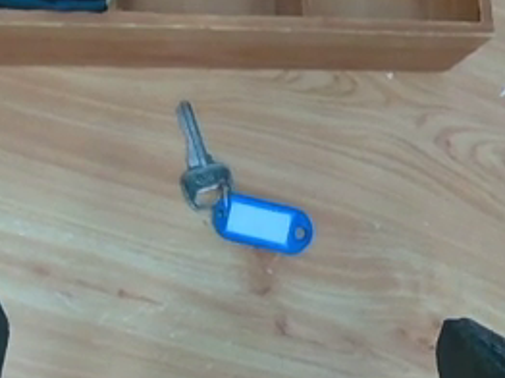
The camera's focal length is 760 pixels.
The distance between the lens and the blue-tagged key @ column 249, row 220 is 35.6 cm.
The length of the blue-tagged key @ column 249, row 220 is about 4.8 cm.
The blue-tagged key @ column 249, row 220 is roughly 2.2 cm across.
